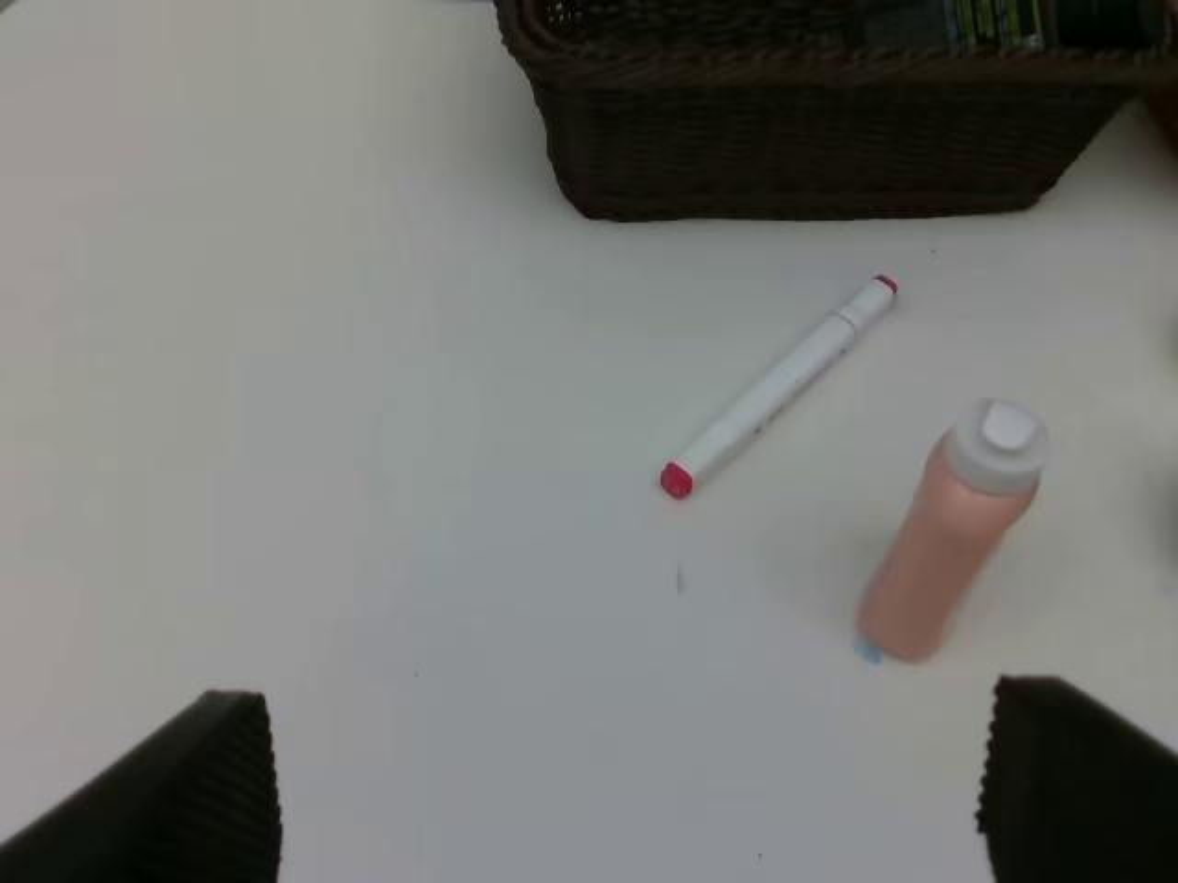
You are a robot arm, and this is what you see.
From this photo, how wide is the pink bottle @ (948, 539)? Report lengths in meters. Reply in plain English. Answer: Maybe 0.028 m.
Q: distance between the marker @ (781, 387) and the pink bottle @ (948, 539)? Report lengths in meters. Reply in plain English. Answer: Around 0.126 m, point to point.
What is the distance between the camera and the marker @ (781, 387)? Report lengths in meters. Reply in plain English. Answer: Somewhere near 0.463 m.
